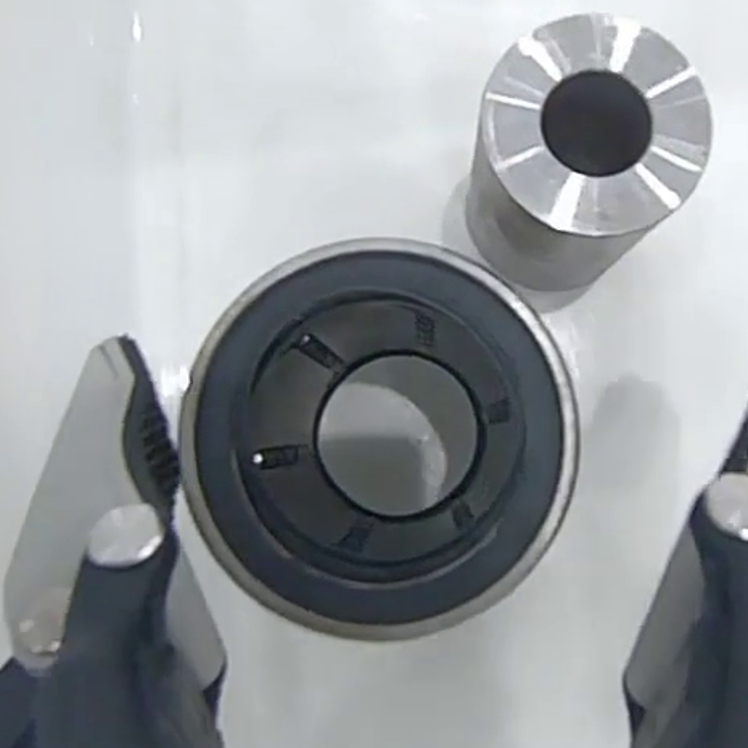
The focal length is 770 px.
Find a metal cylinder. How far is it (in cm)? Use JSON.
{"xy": [592, 134], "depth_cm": 12.8}
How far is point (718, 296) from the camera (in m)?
0.172
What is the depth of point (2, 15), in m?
0.145
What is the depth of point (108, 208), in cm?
16.7
